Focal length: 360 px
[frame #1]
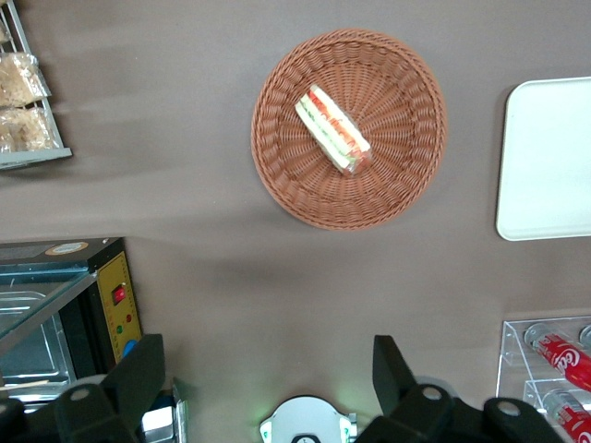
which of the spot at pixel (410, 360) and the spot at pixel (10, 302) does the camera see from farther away The spot at pixel (410, 360).
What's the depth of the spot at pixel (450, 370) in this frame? Roughly 71.7 cm.
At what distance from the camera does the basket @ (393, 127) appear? It's roughly 57.5 cm from the lens.
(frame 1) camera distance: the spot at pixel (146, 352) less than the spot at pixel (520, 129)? yes
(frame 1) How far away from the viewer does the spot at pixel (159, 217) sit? About 62.7 cm from the camera.
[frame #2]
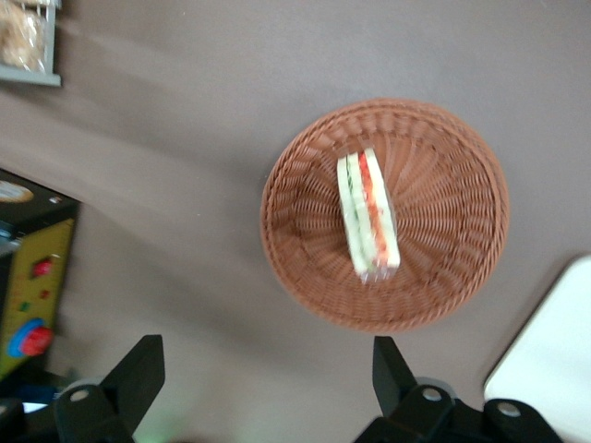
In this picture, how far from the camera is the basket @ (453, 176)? 44.4 cm.
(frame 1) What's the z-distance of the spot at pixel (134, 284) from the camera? Estimated at 66.0 cm.
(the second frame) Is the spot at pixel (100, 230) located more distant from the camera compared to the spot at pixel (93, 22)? yes
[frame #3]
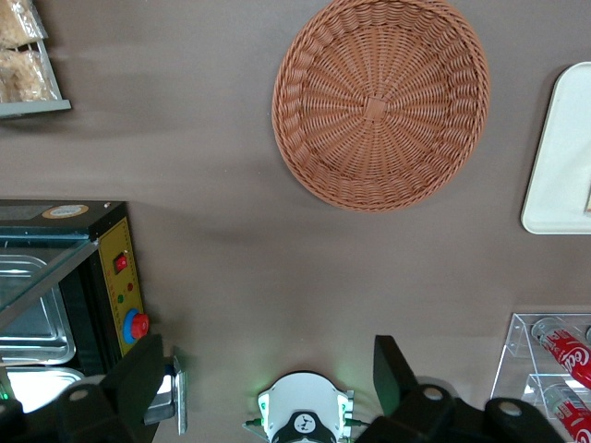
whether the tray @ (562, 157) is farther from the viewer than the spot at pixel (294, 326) no
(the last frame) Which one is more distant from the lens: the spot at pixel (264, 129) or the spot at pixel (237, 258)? The spot at pixel (237, 258), I'd say.
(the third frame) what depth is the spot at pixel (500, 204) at Looks like 59.5 cm.
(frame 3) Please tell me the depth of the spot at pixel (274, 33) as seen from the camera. That's 50.0 cm.
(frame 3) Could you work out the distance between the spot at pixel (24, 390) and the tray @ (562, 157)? About 93.9 cm.
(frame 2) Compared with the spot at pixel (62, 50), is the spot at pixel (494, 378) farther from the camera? yes
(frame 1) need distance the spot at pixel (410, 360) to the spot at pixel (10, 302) Somewhere around 69.2 cm.
